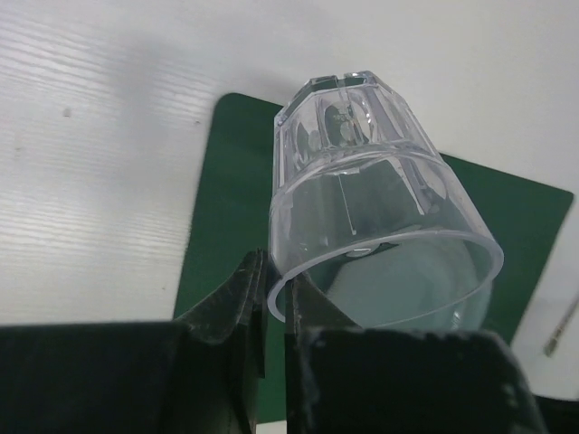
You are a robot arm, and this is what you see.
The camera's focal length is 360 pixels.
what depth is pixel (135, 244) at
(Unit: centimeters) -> 24.7
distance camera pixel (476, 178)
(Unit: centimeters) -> 34.9
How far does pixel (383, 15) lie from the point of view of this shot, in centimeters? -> 25.8
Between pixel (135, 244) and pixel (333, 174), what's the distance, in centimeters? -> 17.7
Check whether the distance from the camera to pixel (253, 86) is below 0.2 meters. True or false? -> False
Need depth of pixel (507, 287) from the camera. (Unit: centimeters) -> 43.1
